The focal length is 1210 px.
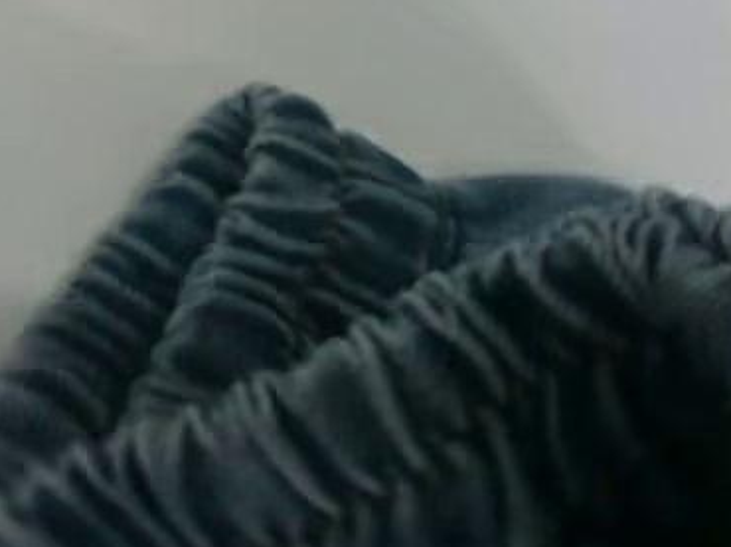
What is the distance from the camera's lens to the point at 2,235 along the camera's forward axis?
164mm

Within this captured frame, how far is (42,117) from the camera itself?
0.564 feet

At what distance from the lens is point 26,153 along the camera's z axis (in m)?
0.169

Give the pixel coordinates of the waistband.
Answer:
(360, 391)

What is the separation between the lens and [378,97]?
20.8 centimetres

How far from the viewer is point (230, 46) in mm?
192

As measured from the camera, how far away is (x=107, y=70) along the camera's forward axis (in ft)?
0.589

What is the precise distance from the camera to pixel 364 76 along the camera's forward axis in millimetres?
207

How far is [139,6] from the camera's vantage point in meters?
0.186
